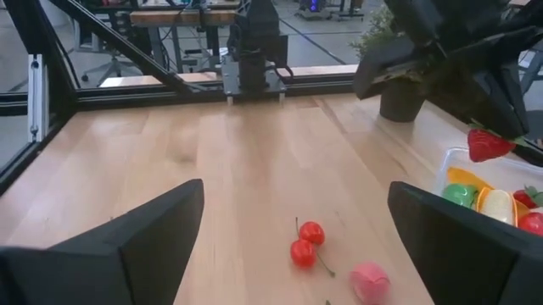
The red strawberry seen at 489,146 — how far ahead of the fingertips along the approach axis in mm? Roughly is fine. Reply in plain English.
Approximately 111 mm.

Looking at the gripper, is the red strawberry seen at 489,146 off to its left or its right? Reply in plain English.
Right, judging by the image.

